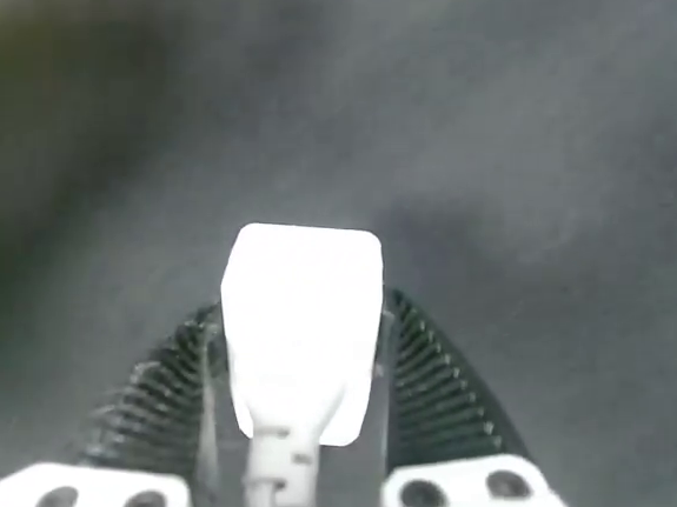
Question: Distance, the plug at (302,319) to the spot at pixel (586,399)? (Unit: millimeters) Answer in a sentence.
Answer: They're about 132 millimetres apart.

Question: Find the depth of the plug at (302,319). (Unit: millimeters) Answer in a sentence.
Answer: Its depth is about 116 millimetres.

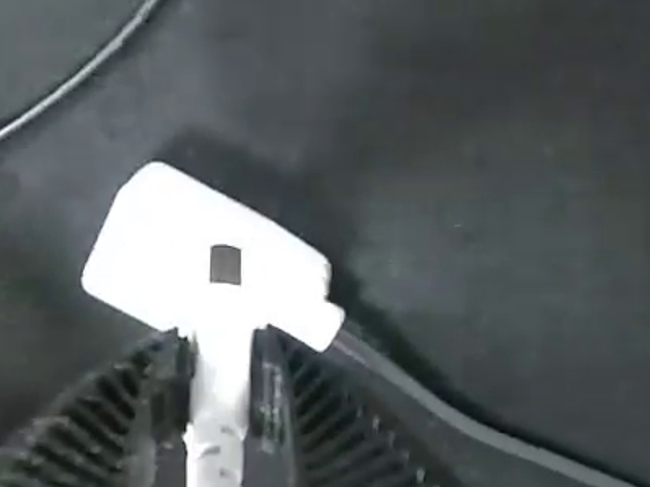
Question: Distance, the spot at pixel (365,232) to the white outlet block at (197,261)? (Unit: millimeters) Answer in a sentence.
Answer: They're about 42 millimetres apart.

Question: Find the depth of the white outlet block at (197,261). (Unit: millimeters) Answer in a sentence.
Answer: Its depth is about 154 millimetres.

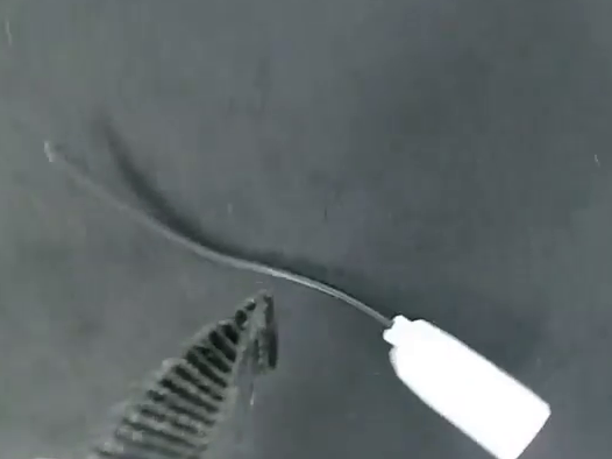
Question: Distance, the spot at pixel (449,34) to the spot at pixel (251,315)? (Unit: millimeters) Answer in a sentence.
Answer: They're about 119 millimetres apart.

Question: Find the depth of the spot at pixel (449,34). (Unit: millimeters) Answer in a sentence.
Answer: Its depth is about 177 millimetres.

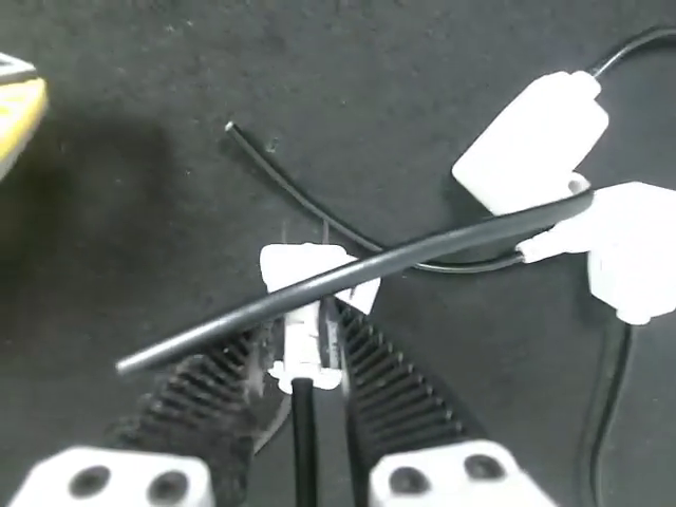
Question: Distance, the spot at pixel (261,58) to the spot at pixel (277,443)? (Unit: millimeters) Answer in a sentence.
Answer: They're about 148 millimetres apart.

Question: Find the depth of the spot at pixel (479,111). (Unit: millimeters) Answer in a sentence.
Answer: Its depth is about 180 millimetres.

